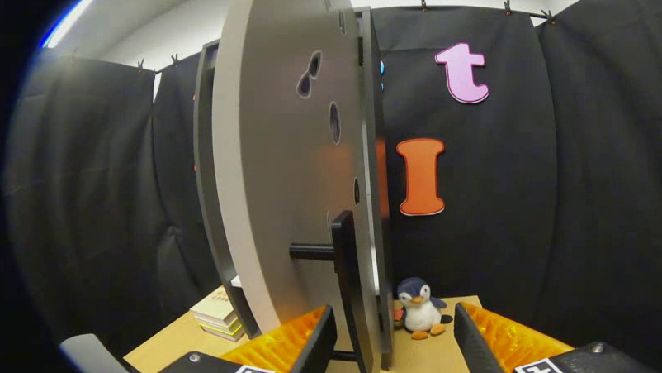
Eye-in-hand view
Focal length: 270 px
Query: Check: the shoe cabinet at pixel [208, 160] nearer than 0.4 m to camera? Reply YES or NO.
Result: NO
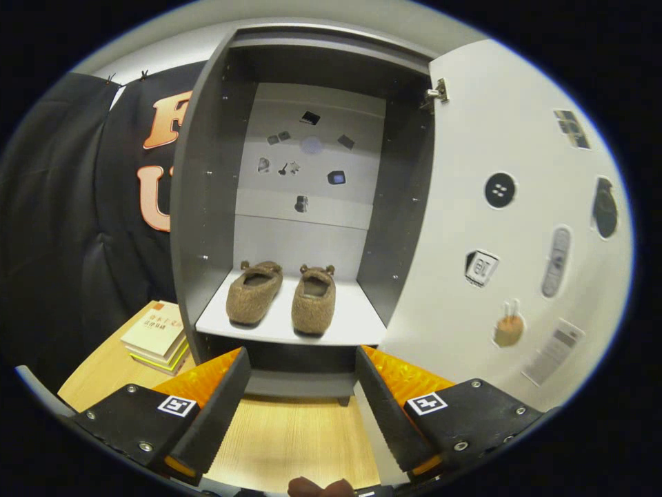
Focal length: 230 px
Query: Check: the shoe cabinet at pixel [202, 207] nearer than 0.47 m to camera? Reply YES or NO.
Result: YES
